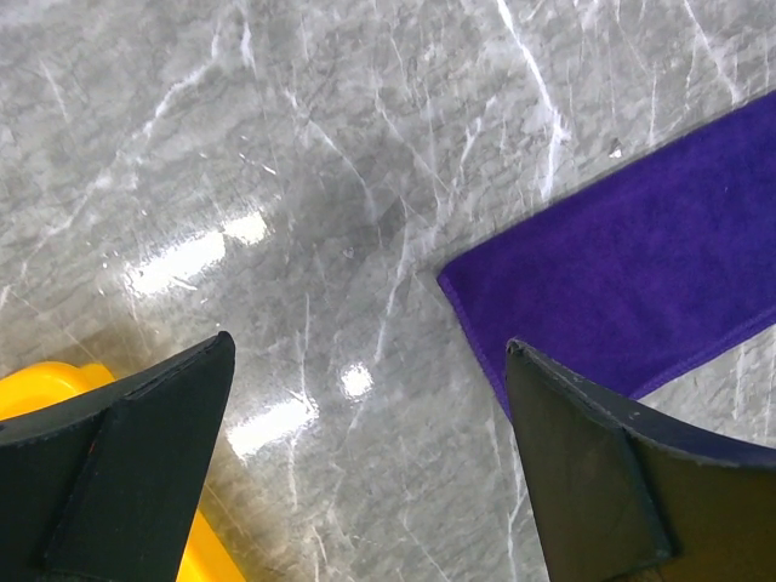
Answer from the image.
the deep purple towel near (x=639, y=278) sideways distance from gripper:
right 16.8 cm
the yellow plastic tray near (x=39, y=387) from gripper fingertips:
14.5 cm
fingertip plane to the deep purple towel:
12.3 cm
